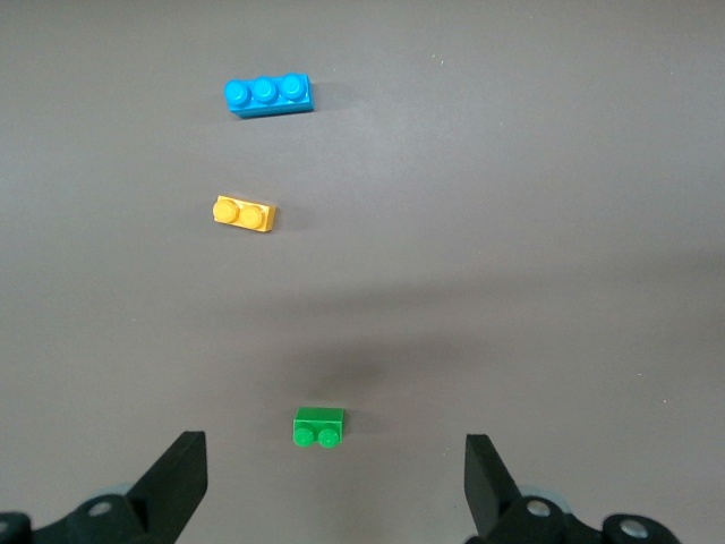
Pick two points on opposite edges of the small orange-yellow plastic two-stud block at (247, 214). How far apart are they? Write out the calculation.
Real size: about 7.0 cm
Edges: (213, 207), (273, 220)
Apparent size = sqrt((273 - 213)^2 + (220 - 207)^2) = 61 px
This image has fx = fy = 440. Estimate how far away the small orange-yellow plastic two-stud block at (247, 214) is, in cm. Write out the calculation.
Distance = focal length * real size / apparent size = 440 * 7.0 / 61 = 50.5 cm
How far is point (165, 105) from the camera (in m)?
0.535
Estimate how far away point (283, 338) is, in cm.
58.2
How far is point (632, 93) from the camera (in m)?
0.522
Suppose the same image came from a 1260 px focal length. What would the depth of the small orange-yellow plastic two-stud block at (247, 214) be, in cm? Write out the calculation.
Distance = focal length * real size / apparent size = 1260 * 7.0 / 61 = 144.6 cm
